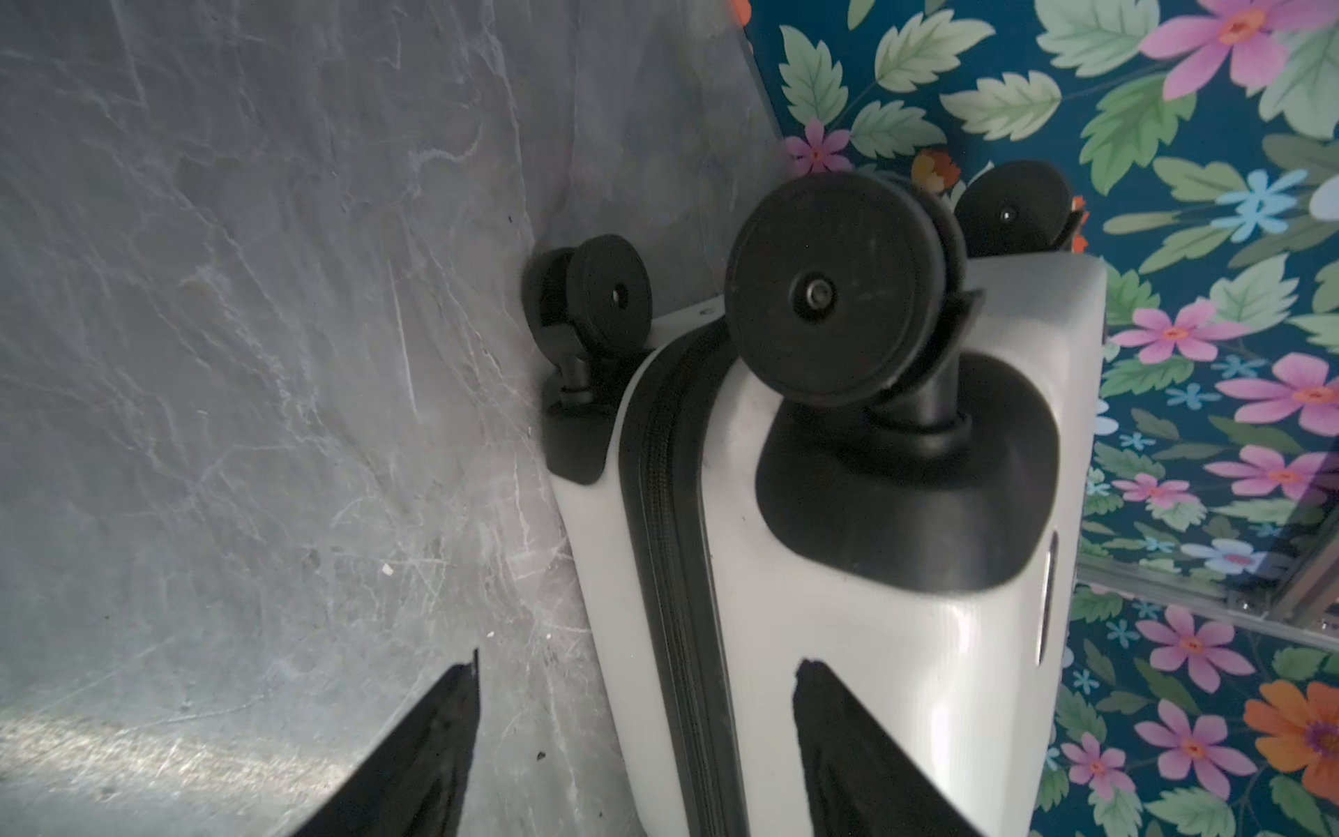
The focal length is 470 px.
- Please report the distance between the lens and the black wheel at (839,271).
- 12.1 cm
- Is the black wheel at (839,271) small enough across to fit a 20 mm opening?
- Nope
